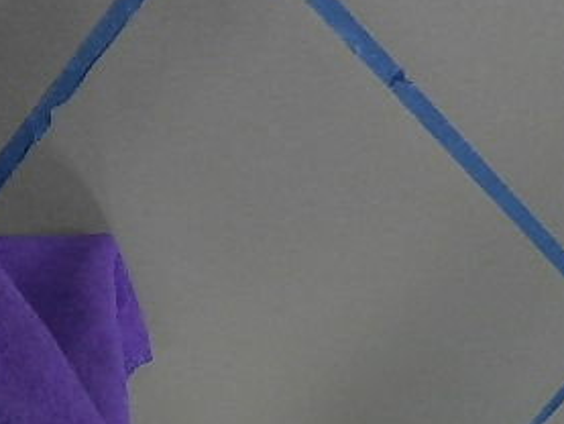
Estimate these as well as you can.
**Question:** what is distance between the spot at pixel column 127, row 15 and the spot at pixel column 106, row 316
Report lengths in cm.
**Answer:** 11.8 cm.

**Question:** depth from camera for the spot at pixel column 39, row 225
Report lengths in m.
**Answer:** 0.385 m.

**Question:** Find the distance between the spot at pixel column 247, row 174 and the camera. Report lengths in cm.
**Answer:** 43.1 cm.

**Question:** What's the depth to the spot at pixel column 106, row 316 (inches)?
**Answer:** 13.7 in.

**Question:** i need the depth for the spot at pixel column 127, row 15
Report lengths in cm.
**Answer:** 37.2 cm.

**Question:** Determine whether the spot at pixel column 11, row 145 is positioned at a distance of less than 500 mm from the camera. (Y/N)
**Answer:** Y.

